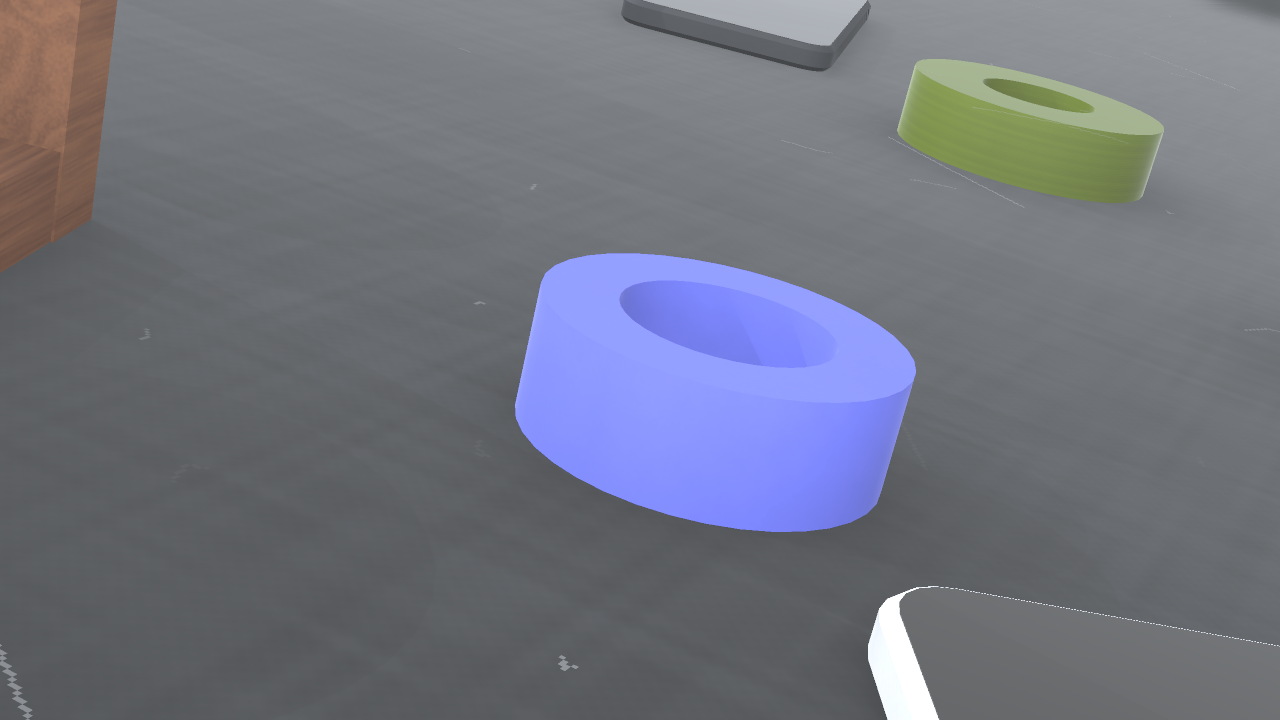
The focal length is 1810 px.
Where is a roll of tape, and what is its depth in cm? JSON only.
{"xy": [1027, 133], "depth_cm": 47.1}
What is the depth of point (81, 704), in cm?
17.0
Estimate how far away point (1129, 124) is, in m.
0.49
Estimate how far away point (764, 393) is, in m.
0.23
